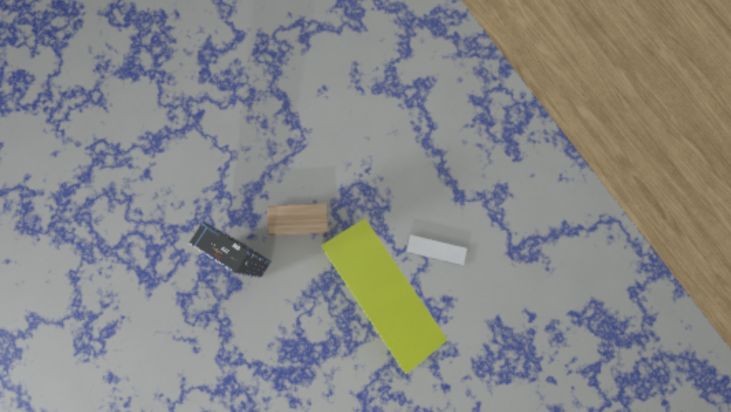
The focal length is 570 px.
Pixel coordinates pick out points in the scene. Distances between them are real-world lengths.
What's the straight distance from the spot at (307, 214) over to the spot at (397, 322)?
5.8 inches.
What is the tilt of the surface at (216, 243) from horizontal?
0°.
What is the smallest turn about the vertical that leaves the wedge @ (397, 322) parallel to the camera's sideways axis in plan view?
56°.
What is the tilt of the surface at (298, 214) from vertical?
90°.
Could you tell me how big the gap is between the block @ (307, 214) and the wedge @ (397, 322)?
0.4 inches.
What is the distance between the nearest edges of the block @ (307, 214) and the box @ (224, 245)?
0.9 inches.
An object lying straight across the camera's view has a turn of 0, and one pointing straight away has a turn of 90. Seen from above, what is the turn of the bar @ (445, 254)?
13°.
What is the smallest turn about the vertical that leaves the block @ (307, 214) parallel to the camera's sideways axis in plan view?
3°.
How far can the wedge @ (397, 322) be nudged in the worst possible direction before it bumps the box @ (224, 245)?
2.3 inches.
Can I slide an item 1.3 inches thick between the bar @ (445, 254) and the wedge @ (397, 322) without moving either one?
No.
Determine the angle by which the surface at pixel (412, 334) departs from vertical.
67°.
